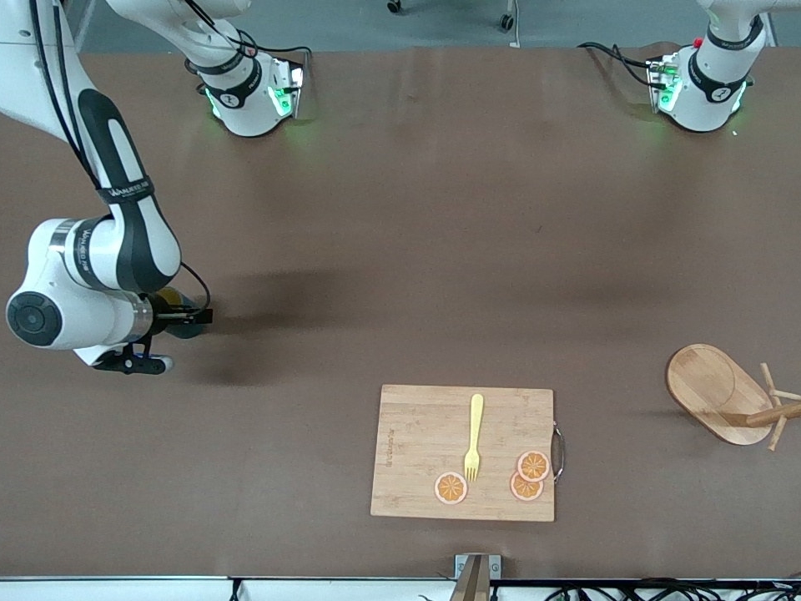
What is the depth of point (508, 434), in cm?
102.6
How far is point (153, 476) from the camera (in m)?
1.026
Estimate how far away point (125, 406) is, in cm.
107.4
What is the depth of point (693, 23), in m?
2.408
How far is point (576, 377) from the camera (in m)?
1.078
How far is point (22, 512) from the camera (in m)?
1.003
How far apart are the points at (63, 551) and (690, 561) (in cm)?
110.7
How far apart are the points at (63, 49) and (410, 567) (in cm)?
90.2
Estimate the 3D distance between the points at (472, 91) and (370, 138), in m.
0.270
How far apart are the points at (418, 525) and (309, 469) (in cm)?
23.0
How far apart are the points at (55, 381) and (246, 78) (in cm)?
72.5
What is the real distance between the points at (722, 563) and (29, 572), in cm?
121.6
